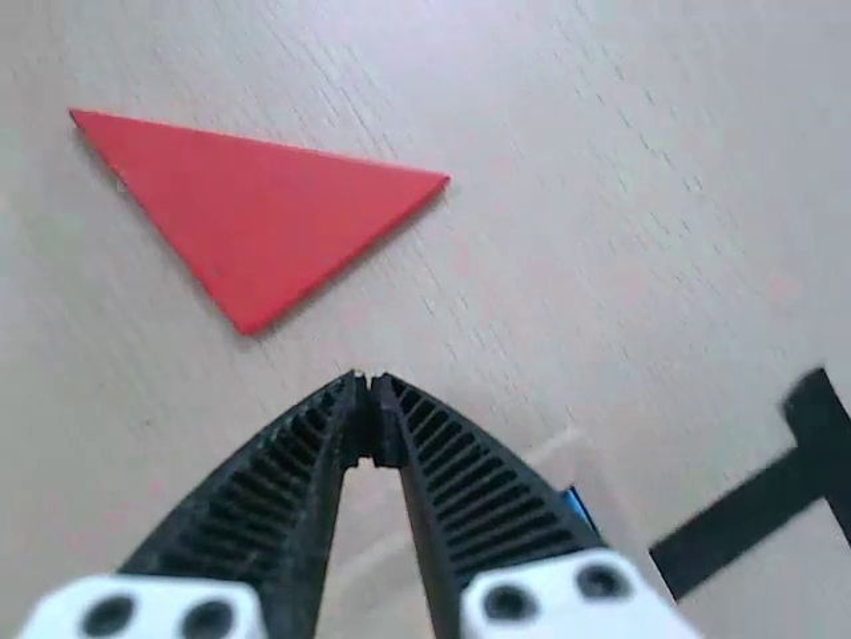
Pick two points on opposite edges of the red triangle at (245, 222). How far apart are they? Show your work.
Physical span ~ 4.9 cm
Edge pixels: (228, 318), (260, 141)
Span in the image = sqrt((260 - 228)**2 + (318 - 141)**2) = 180 px
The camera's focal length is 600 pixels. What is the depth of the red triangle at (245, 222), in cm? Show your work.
Depth = focal length * physical span / span in the image = 600 * 4.9 / 180 = 16.3 cm
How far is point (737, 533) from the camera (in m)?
0.182
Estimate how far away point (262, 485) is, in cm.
9.5
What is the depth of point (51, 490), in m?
0.156
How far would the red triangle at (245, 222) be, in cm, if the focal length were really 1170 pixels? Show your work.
Depth = focal length * physical span / span in the image = 1170 * 4.9 / 180 = 31.9 cm
